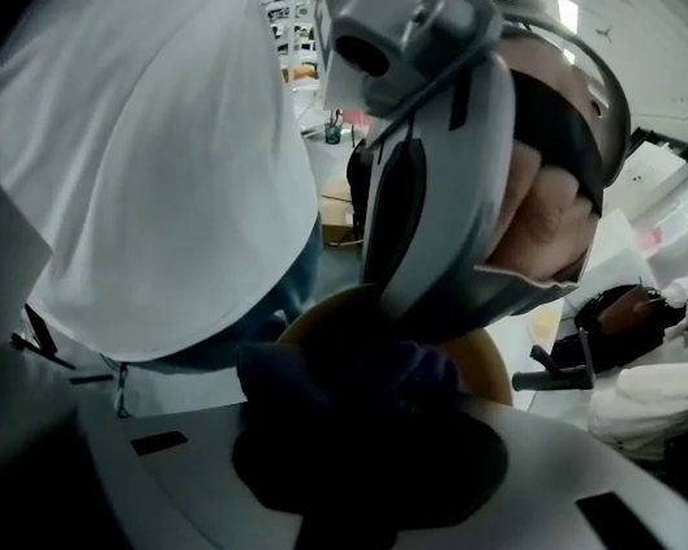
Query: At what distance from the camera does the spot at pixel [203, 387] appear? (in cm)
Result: 102.3 centimeters
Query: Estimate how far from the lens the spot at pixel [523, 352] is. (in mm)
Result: 326 millimeters
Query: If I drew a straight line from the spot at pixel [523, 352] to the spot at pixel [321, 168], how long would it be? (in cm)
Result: 222.4 centimeters
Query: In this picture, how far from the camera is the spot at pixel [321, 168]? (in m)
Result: 1.992 meters
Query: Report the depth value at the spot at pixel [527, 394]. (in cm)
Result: 27.9 centimeters
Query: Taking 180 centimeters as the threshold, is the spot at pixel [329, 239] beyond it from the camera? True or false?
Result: false
